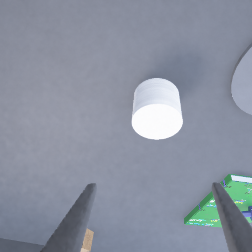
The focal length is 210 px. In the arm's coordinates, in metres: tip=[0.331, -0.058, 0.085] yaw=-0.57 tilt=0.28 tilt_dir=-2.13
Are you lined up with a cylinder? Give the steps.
Cylinder: at (156, 109)
Spot straight below the gripper: (154, 105)
Gap right in the picture: about 0.002 m
Gap up in the picture: about -0.003 m
Picture right, in the arm's axes = (cos(yaw), sin(yaw)) = (cos(-0.57), sin(-0.57)) = (0.842, -0.540)
Picture up, in the arm's axes = (-sin(yaw), cos(yaw)) = (0.540, 0.842)
Move = gap right * picture right + gap up * picture up = 0.002 * (0.842, -0.540) + (-0.003) * (0.540, 0.842) = (0.000, -0.004) m
Goal = tip + move = (0.331, -0.058) + (0.000, -0.004) = (0.331, -0.062) m
Distance to move = sqrt(0.000^2 + (-0.004)^2) = 0.004 m
Lined up (within 0.02 m)? 0.004 < 0.02, so yes
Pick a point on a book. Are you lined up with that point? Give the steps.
Book: at (244, 198)
Spot straight below the gripper: (154, 105)
Gap right in the picture: about 0.147 m
Gap up in the picture: about -0.220 m
Picture right, in the arm's axes = (cos(yaw), sin(yaw)) = (cos(-0.57), sin(-0.57)) = (0.842, -0.540)
Picture up, in the arm's axes = (-sin(yaw), cos(yaw)) = (0.540, 0.842)
Move = gap right * picture right + gap up * picture up = 0.147 * (0.842, -0.540) + (-0.220) * (0.540, 0.842) = (0.005, -0.265) m
Goal = tip + move = (0.331, -0.058) + (0.005, -0.265) = (0.336, -0.323) m
Distance to move = sqrt(0.005^2 + (-0.265)^2) = 0.265 m
Lined up (within 0.02 m)? 0.265 >= 0.02, so no
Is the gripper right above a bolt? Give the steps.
Bolt: at (251, 213)
Spot straight below the gripper: (154, 105)
Gap right in the picture: about 0.162 m
Gap up in the picture: about -0.250 m
Picture right, in the arm's axes = (cos(yaw), sin(yaw)) = (cos(-0.57), sin(-0.57)) = (0.842, -0.540)
Picture up, in the arm's axes = (-sin(yaw), cos(yaw)) = (0.540, 0.842)
Move = gap right * picture right + gap up * picture up = 0.162 * (0.842, -0.540) + (-0.250) * (0.540, 0.842) = (0.001, -0.298) m
Goal = tip + move = (0.331, -0.058) + (0.001, -0.298) = (0.332, -0.356) m
Distance to move = sqrt(0.001^2 + (-0.298)^2) = 0.298 m
Lined up (within 0.02 m)? 0.298 >= 0.02, so no
